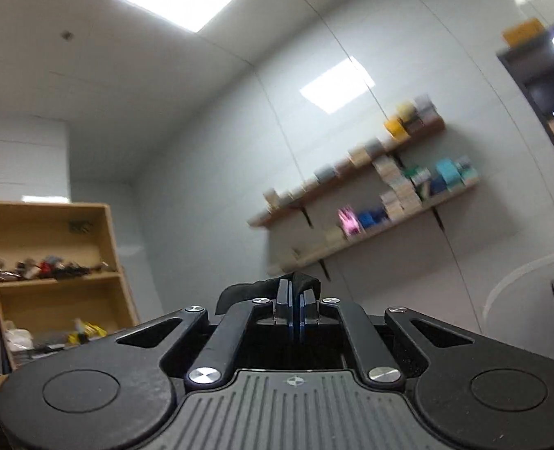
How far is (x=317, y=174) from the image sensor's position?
1.565m

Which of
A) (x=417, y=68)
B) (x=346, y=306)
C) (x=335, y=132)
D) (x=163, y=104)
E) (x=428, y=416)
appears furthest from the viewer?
(x=163, y=104)

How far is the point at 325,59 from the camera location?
1699 mm

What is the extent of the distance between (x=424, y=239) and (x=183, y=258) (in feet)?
6.209

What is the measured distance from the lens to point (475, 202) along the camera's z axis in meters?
1.164

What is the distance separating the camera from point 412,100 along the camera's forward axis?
138.2cm

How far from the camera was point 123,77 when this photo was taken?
1.800 metres

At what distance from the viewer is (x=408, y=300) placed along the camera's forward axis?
133.0 centimetres

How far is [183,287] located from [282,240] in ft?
3.698

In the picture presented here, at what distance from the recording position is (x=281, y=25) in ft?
5.804

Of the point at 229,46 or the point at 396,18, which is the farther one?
the point at 229,46

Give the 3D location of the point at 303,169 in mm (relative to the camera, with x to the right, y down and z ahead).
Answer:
(156, -328, 1781)

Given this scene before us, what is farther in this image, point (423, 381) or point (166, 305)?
point (166, 305)

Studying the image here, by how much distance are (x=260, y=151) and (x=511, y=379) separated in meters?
2.021

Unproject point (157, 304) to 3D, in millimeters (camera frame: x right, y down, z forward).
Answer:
(-1158, 777, 2725)

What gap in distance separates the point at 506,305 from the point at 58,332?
229.4 centimetres

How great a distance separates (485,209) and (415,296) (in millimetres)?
523

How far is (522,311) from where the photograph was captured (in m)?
0.976

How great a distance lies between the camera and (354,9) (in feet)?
5.125

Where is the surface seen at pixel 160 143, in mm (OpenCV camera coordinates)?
(-1103, -753, 2650)

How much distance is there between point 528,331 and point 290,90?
6.335 feet

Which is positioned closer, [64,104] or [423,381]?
[423,381]

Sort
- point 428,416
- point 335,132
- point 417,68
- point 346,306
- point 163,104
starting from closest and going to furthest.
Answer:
point 428,416, point 346,306, point 417,68, point 335,132, point 163,104
